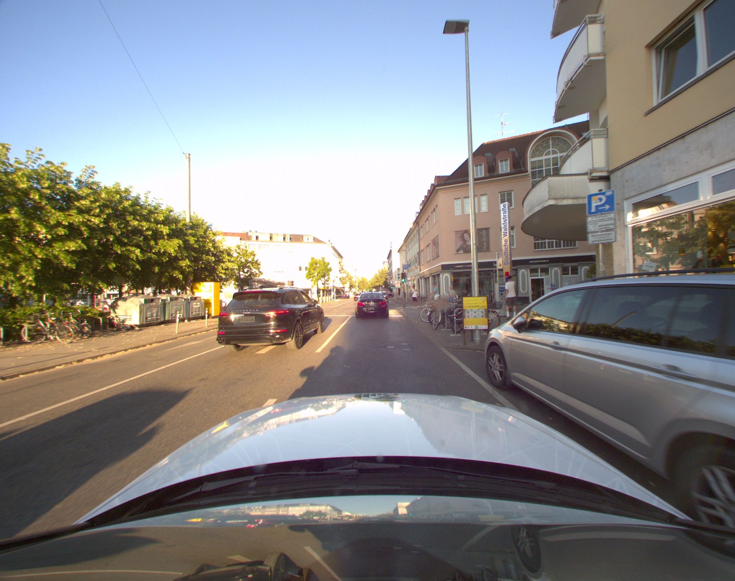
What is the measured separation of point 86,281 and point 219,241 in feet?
29.3

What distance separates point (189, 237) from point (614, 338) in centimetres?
2037

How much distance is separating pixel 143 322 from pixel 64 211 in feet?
17.5

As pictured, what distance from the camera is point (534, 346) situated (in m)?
3.24

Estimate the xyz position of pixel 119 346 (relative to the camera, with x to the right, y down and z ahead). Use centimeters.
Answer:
(-846, 191, 918)

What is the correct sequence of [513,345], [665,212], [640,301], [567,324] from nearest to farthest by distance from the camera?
1. [640,301]
2. [567,324]
3. [513,345]
4. [665,212]

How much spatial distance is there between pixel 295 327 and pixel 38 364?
6.49 m

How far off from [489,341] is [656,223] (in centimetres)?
636

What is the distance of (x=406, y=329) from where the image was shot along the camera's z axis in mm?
10767

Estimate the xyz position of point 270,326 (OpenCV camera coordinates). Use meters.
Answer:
(-2.45, 0.88, 6.56)

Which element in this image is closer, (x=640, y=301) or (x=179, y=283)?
(x=640, y=301)

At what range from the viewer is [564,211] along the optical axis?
8307 millimetres

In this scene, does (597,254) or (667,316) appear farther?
(597,254)

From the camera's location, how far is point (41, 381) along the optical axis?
5.54 meters

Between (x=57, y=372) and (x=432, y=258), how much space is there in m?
28.3

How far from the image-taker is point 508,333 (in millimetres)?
3871

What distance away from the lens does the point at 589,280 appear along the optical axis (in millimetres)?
2748

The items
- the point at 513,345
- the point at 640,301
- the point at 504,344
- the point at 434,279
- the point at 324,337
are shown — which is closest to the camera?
the point at 640,301

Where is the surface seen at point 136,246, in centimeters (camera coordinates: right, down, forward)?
(-1208, -211, 1409)

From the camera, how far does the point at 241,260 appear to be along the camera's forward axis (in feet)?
103

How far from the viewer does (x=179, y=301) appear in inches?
612

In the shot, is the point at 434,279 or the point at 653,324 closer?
the point at 653,324

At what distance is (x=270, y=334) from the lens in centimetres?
639
